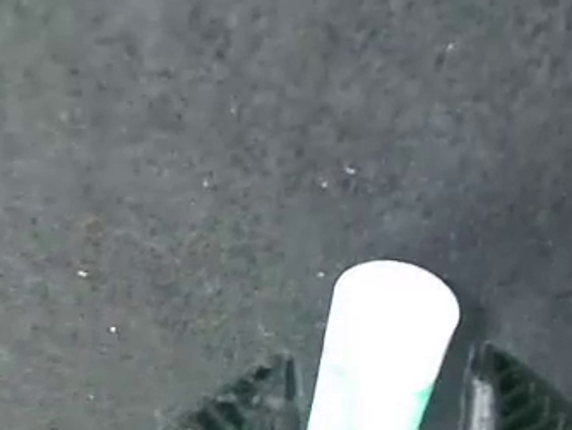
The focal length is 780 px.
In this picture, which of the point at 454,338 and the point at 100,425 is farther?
the point at 100,425

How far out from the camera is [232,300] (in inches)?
5.63

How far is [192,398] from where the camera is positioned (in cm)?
16.1

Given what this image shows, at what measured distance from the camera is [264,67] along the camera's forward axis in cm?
11.7

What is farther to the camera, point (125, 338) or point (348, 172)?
point (125, 338)

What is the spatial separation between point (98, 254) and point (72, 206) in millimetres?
10

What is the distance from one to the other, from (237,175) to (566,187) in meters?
0.05

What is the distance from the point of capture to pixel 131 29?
0.12 meters

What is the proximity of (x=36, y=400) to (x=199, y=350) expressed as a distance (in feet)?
0.16

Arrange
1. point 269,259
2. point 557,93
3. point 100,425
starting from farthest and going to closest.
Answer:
point 100,425 → point 269,259 → point 557,93

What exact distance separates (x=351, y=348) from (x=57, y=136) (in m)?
0.06

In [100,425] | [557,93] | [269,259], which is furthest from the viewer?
[100,425]

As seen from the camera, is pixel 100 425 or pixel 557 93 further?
pixel 100 425

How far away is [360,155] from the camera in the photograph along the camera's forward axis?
11.9cm

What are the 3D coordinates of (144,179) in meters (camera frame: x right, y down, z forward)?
(-0.024, -0.006, 0.135)

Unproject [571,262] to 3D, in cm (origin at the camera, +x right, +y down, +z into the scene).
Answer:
(4.4, 0.7, 11.7)

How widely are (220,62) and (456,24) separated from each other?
35 millimetres

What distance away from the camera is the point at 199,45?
118mm

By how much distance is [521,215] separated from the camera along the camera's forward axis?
0.12 meters

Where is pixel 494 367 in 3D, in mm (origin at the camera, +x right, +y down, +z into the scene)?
(33, 24, 121)

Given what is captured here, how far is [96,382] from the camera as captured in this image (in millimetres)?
167

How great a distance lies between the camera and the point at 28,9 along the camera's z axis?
0.12m
